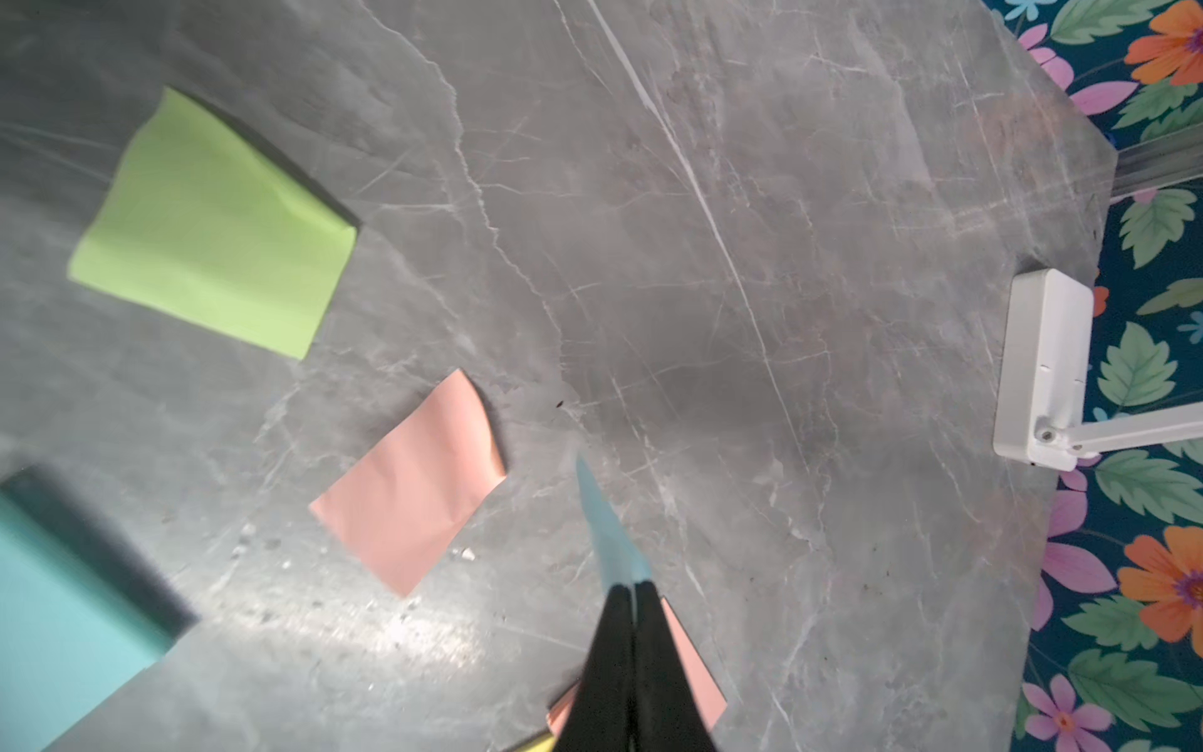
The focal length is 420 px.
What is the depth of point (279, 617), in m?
0.170
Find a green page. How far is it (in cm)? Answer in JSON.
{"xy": [210, 241], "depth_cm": 16.3}
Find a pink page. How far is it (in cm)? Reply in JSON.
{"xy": [411, 492], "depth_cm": 17.4}
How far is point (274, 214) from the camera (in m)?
0.170
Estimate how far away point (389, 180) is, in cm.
18.6
